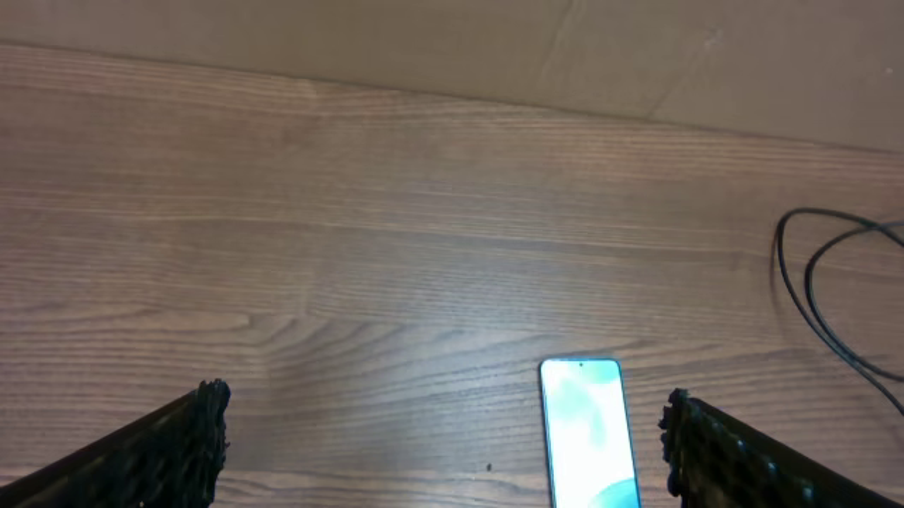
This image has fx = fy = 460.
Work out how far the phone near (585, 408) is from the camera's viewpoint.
About 40.3 cm.
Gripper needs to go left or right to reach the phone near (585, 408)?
Right.
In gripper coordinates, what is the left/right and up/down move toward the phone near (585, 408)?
11.6 cm right / 22.6 cm down.
